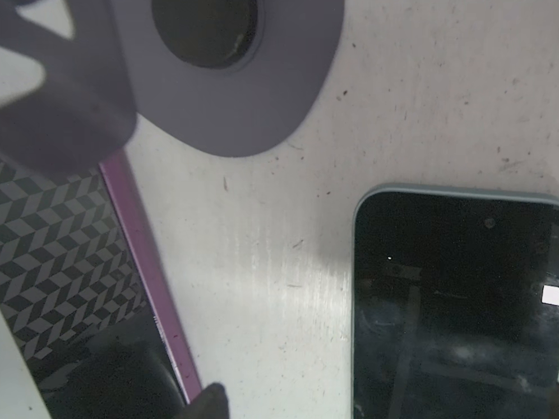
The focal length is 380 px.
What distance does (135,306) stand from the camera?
0.164 meters

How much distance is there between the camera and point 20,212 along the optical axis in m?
0.166

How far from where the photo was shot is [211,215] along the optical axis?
0.495ft

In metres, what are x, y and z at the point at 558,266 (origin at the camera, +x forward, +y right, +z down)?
(0.106, 0.089, 0.017)

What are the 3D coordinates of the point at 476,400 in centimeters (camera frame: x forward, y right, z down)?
(12.8, 7.2, 6.5)

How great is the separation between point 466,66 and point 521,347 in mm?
90

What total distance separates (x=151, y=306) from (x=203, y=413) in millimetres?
81

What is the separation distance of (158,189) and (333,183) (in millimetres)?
67

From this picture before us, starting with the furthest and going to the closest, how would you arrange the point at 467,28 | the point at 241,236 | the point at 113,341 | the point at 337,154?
the point at 113,341 → the point at 241,236 → the point at 337,154 → the point at 467,28

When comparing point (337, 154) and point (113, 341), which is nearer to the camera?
point (337, 154)

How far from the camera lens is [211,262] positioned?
157 millimetres

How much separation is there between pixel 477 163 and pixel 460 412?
0.087 meters

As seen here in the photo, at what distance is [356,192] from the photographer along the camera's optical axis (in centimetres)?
12.9

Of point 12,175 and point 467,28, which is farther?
point 12,175

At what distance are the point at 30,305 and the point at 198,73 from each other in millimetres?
114

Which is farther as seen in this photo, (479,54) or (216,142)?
(216,142)

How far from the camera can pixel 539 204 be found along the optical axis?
10.3 cm

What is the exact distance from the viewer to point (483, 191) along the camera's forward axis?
109mm

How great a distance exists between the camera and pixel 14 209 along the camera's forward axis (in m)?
0.166

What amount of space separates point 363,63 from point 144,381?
14.7 centimetres

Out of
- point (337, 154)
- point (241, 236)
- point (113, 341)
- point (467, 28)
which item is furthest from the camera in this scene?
point (113, 341)

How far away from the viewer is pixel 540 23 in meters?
0.095

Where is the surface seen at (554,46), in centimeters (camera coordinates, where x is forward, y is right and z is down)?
(9.5, 8.1, -4.5)
